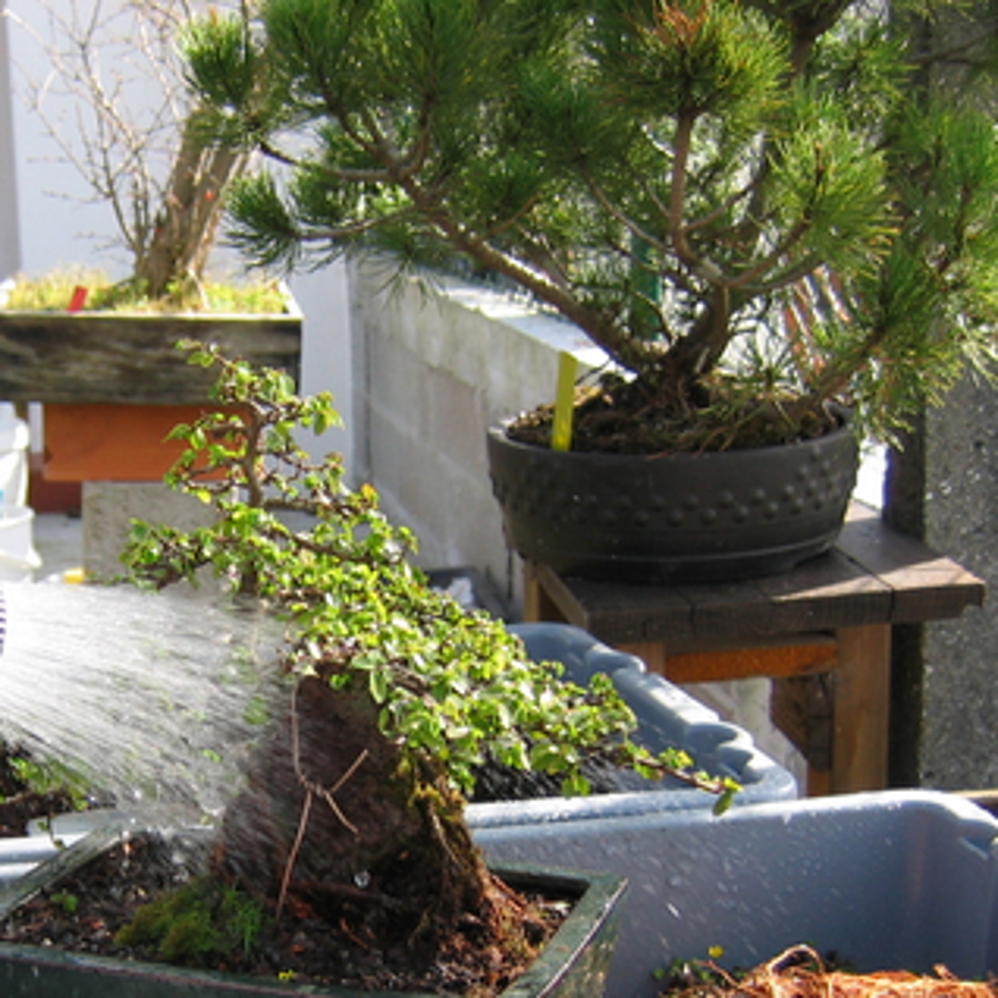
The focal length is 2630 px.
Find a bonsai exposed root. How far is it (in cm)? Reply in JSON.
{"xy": [365, 839], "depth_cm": 109.9}
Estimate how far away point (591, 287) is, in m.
1.751
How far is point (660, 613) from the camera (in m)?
1.630
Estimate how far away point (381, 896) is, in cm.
109.6
